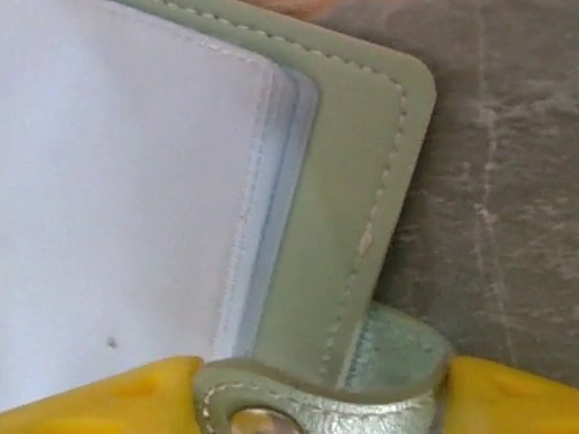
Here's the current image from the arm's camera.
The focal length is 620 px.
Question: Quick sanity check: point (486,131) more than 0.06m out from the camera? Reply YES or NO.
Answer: YES

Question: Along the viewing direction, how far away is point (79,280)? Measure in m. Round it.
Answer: About 0.12m from the camera.

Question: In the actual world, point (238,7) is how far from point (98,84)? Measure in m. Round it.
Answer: My estimate is 0.03m.

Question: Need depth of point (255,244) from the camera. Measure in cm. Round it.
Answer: It's about 11cm away.

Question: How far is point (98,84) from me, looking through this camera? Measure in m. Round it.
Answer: It's 0.10m away.

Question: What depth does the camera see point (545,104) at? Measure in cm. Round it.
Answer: Point (545,104) sits about 8cm away.

